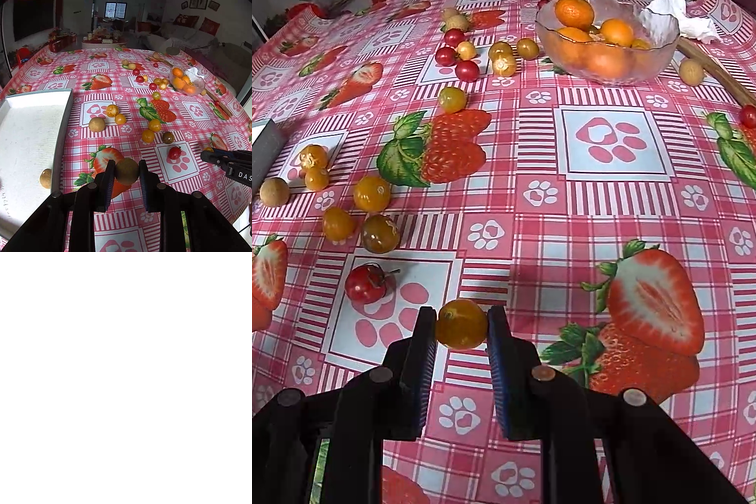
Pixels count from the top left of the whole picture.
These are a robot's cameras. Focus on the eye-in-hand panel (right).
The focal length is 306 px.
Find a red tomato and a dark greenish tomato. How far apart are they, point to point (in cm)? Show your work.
Red tomato: at (367, 283), depth ≈ 14.8 cm
Dark greenish tomato: at (379, 234), depth ≈ 16.4 cm
Gap in the image plane ≈ 2.5 cm
Depth gap = 16.4 - 14.8 = 1.6 cm
Straight-line distance = √(gap in the image plane² + depth gap²) = √(2.5² + 1.6²) = 3.0 cm
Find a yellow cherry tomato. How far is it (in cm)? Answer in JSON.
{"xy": [461, 324], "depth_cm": 10.9}
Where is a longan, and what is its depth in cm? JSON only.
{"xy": [274, 192], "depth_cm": 21.1}
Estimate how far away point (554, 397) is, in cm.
6.3
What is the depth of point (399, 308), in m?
0.158
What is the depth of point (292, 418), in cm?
5.4
